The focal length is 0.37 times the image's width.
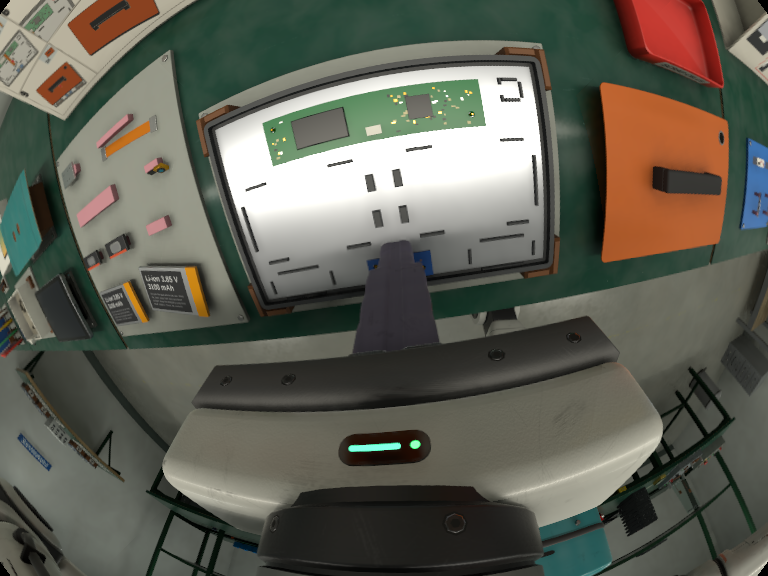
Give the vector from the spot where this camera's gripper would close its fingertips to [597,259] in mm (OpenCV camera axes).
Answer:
(210, -6, 28)

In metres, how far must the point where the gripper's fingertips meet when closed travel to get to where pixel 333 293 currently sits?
0.06

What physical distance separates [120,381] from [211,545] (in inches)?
101.58

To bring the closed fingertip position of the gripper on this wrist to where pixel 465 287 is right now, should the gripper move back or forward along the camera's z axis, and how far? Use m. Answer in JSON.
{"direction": "forward", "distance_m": 0.050}

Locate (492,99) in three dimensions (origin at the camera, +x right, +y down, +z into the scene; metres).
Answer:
(0.073, -0.127, 0.152)

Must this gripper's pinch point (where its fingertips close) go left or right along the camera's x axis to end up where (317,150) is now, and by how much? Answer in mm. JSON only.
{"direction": "left", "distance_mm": 55}

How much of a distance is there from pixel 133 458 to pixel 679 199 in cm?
379.8

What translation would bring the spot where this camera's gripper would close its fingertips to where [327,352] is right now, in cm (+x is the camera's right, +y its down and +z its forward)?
(-29.2, 34.5, 116.9)

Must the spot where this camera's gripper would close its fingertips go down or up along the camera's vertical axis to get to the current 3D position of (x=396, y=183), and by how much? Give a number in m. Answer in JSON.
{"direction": "up", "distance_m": 0.047}

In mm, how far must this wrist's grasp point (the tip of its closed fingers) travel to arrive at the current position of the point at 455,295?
84

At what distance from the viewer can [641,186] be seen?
0.17m

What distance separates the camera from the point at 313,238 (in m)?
0.21

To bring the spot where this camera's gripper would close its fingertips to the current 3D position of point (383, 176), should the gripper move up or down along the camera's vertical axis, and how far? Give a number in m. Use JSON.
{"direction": "up", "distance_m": 0.053}

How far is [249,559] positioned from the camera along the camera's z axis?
2.37m

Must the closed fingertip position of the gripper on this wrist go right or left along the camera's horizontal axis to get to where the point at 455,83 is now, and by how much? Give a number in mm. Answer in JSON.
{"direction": "right", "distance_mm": 36}

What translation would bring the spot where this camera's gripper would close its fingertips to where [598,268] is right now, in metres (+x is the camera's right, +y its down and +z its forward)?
(0.215, 0.002, 0.033)

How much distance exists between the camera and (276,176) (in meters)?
0.18

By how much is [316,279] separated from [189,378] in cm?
199.1

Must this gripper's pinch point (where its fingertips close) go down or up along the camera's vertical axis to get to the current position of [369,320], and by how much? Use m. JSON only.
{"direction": "down", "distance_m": 0.036}

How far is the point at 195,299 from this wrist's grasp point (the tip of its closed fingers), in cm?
21.6
